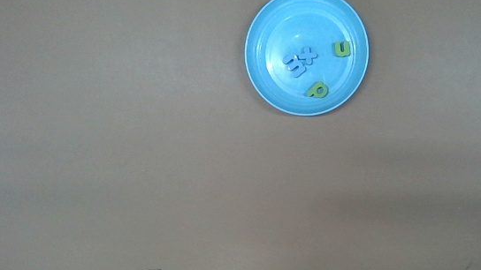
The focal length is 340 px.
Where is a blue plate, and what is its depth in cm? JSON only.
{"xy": [307, 45], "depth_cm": 56.7}
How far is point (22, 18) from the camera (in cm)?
57.6
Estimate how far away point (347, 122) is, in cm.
59.0
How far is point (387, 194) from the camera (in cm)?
60.9
